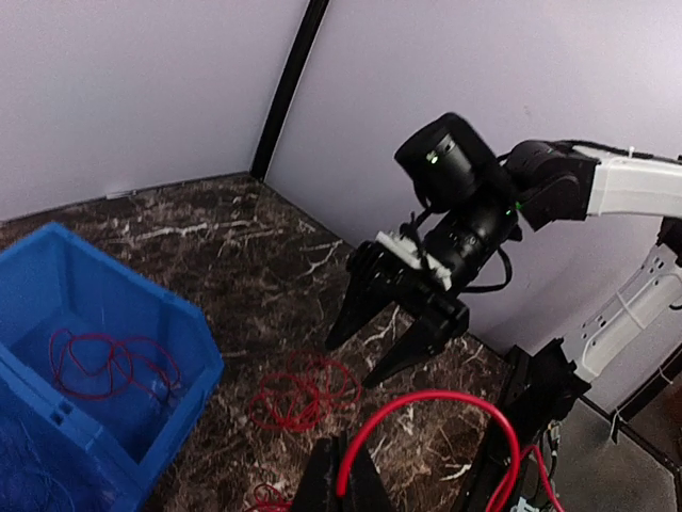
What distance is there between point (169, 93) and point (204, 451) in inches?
23.04

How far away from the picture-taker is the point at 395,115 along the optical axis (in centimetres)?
68.5

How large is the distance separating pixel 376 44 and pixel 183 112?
41.0cm

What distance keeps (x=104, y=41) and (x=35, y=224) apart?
0.302m

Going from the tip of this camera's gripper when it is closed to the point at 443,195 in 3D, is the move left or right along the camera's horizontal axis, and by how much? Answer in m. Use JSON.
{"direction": "right", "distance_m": 0.089}

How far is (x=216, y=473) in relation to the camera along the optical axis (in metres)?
0.293

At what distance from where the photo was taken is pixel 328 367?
1.503 ft

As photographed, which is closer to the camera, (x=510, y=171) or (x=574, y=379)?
(x=510, y=171)

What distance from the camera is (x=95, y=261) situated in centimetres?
30.6

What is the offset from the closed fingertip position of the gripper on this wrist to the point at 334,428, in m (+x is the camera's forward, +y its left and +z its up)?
(0.291, 0.001, -0.139)

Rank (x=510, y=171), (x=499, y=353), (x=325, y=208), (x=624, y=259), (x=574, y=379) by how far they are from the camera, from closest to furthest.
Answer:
1. (x=510, y=171)
2. (x=574, y=379)
3. (x=624, y=259)
4. (x=499, y=353)
5. (x=325, y=208)

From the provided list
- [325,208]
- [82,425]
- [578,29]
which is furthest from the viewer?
[325,208]

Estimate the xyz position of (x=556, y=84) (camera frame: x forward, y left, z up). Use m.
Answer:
(0.496, -0.384, 0.295)

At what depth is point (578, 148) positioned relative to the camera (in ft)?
0.920

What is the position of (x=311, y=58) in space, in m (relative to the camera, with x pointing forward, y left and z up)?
(0.754, 0.047, 0.456)

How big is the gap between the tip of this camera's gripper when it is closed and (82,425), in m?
0.195

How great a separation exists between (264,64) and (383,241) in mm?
657

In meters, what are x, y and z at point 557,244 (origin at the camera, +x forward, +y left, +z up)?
(0.570, -0.404, 0.023)

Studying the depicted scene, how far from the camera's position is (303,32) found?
71.9 cm

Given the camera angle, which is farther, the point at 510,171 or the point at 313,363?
the point at 313,363

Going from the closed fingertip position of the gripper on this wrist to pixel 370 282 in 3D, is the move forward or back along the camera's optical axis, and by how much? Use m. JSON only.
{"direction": "forward", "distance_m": 0.130}

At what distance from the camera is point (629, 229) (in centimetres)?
48.6

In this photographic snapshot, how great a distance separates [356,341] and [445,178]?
30.4 cm

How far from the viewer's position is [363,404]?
0.426 metres

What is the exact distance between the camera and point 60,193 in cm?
50.4

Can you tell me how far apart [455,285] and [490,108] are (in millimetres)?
445

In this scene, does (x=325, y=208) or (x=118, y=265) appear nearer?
(x=118, y=265)
